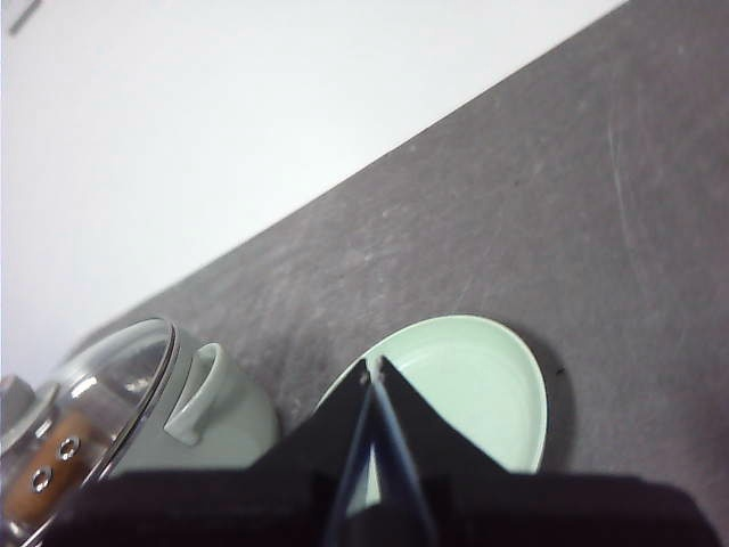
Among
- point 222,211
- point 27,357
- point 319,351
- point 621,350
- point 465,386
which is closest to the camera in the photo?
point 621,350

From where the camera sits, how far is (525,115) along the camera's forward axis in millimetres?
617

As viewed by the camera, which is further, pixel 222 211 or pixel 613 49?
pixel 222 211

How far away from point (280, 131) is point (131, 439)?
601 millimetres

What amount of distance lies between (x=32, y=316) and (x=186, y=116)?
0.685 m

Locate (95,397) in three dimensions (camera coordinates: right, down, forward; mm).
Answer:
(-262, 118, 486)

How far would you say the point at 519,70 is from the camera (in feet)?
2.385

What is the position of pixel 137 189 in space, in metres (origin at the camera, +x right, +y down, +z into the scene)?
(-0.424, -0.148, 0.925)

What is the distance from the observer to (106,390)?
0.490 metres

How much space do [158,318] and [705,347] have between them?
40.7cm

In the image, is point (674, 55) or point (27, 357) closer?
point (674, 55)

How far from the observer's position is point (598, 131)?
49.8cm

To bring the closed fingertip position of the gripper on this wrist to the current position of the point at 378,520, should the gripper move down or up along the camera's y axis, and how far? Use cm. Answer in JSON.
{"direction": "down", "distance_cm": 2.5}

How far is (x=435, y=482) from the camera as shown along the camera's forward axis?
0.070 meters

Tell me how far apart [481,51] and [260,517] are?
2.507ft

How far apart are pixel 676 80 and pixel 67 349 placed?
4.293ft

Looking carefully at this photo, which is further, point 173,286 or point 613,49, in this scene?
point 173,286

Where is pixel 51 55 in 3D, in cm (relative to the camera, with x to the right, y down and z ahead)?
(-50.0, -33.7, 79.9)

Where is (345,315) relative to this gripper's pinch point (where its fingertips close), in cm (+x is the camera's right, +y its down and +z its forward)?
(-3.0, 2.0, 41.7)

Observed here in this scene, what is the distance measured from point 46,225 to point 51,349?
38.5 cm

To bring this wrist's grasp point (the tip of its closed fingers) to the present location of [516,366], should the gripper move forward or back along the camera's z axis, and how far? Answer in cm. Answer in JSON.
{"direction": "forward", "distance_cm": 20.6}

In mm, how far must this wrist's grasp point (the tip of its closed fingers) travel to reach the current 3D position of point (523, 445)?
210

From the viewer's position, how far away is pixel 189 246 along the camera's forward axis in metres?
0.993

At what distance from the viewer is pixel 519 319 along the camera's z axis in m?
0.387

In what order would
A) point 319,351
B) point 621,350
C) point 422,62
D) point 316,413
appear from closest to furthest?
point 316,413 < point 621,350 < point 319,351 < point 422,62

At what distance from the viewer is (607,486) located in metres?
0.057

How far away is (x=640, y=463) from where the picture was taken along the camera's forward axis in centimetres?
26.4
